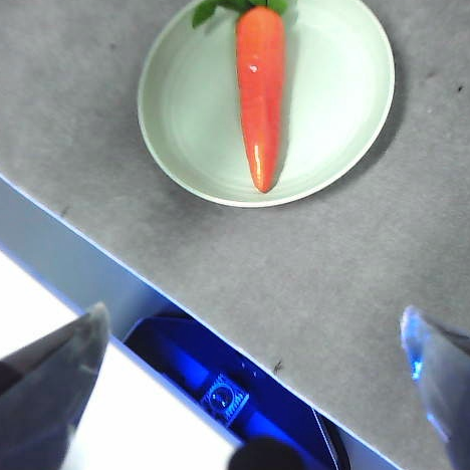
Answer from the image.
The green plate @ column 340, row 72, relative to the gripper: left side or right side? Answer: Should be right.
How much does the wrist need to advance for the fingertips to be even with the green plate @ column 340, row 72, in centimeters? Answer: 27 cm along the approach axis.
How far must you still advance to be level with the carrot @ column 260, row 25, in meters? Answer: 0.26 m or so.
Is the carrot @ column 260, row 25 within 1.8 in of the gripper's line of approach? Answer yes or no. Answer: no
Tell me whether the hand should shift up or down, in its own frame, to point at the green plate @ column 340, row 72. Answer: You'd move up.
